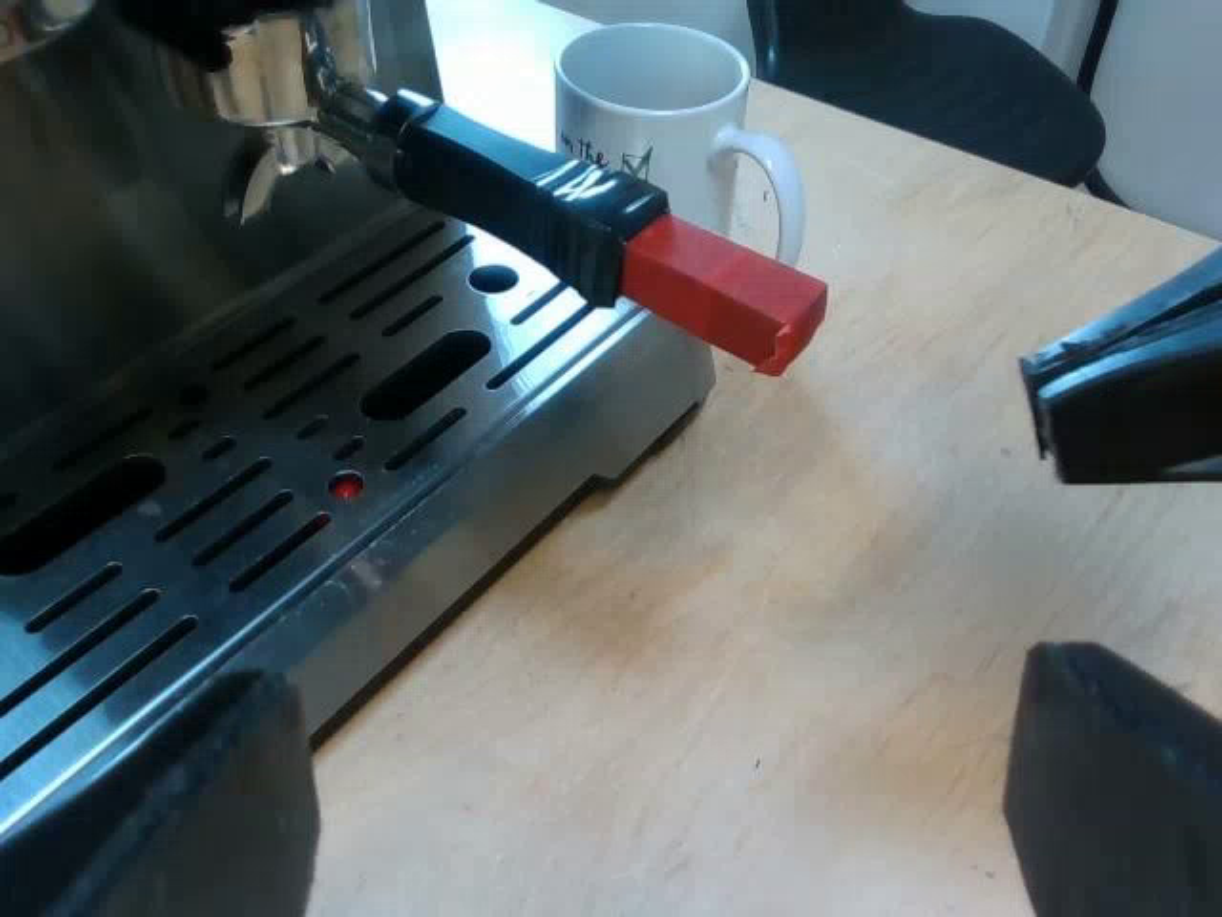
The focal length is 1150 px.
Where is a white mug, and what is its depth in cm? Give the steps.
Position in the image: (652, 94)
Endpoints: (562, 52), (800, 182)
Size in pixels = sqrt((800 - 562)^2 + (182 - 52)^2) = 271 px
Actual size: about 11.7 cm
Distance = focal length * actual size / size in pixels = 1150 * 11.7 / 271 = 49.6 cm
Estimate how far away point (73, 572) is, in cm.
32.6
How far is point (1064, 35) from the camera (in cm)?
128.3
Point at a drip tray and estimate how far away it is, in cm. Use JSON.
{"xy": [287, 491], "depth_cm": 35.3}
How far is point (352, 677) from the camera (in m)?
0.334
